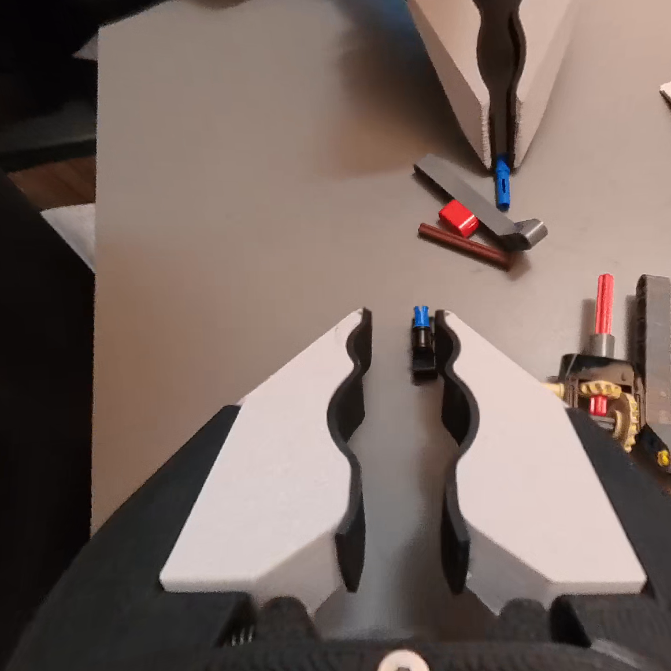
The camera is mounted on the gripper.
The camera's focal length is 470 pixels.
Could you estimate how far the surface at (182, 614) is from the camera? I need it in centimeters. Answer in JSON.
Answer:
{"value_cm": 6.1}
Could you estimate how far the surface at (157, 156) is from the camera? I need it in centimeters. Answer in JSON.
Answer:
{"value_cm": 24.0}
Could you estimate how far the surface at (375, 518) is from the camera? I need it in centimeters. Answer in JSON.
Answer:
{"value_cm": 15.1}
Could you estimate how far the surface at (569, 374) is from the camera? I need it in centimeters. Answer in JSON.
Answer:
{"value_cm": 13.2}
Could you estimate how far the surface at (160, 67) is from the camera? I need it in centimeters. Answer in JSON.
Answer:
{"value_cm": 26.3}
